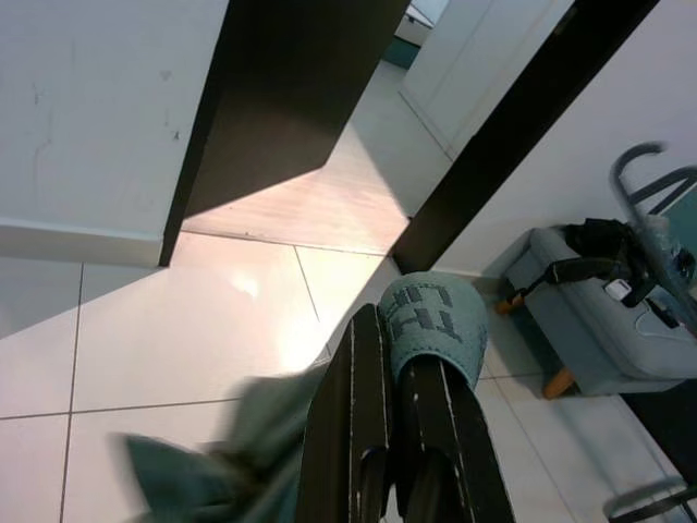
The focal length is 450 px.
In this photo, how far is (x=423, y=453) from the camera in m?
0.07

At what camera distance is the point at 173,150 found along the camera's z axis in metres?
0.85

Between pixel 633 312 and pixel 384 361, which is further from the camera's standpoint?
pixel 633 312

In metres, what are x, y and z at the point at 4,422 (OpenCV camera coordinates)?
(-0.569, 0.261, 0.717)

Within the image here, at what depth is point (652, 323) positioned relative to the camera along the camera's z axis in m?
1.15

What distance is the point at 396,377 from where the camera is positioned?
0.255 ft

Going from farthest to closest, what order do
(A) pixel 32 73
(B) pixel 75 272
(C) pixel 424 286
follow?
(B) pixel 75 272, (A) pixel 32 73, (C) pixel 424 286

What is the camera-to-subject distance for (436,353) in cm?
7.9

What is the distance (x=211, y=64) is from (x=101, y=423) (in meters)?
0.67

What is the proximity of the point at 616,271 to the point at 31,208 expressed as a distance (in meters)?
1.41

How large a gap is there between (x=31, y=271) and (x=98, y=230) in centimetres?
15.7

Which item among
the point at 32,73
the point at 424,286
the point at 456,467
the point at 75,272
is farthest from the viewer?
the point at 75,272

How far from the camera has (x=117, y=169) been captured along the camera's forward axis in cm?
83.9

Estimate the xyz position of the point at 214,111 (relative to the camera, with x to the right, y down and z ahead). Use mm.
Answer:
(-266, -294, 846)

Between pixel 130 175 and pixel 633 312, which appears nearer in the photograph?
pixel 130 175

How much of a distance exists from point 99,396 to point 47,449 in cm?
11.3

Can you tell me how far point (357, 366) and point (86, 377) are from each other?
2.989 ft

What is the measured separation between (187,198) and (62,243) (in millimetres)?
269

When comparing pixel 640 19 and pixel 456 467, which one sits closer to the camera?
pixel 456 467

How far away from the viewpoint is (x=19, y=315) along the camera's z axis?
0.83 m

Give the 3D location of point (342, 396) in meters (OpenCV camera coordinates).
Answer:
(-0.001, 0.022, 0.072)

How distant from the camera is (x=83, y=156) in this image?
801mm

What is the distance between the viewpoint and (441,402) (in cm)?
7.2
